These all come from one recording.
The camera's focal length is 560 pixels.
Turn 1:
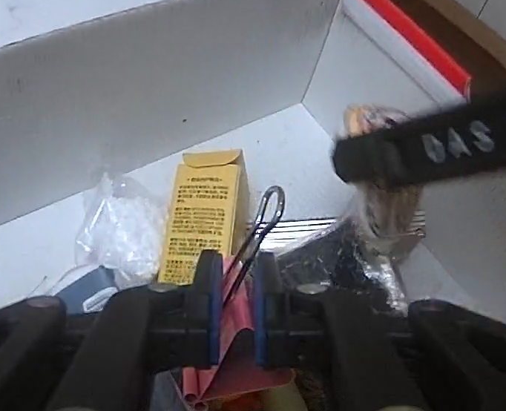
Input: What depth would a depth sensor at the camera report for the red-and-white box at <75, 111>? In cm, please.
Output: 24.1
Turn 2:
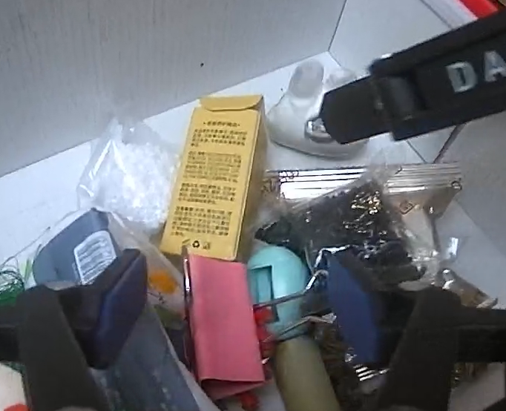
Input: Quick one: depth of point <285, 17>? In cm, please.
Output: 28.4
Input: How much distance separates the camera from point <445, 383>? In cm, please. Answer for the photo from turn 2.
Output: 7.2
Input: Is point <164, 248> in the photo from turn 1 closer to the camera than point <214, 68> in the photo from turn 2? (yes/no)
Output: yes
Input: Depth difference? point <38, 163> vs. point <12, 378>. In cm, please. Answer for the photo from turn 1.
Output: 18.1
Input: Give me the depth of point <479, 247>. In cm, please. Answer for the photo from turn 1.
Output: 28.2
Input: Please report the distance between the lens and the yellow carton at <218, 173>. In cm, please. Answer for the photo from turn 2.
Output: 23.0
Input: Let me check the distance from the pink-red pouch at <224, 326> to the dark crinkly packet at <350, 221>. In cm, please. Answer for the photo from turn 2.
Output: 6.6
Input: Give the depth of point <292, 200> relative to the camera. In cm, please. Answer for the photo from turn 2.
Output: 25.1
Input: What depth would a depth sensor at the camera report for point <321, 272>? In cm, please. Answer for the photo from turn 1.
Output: 24.1
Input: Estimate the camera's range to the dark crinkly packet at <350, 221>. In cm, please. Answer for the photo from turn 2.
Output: 22.0
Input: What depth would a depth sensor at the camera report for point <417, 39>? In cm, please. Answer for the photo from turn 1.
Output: 25.9
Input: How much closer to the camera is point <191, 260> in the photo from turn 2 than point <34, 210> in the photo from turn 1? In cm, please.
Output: 6.9
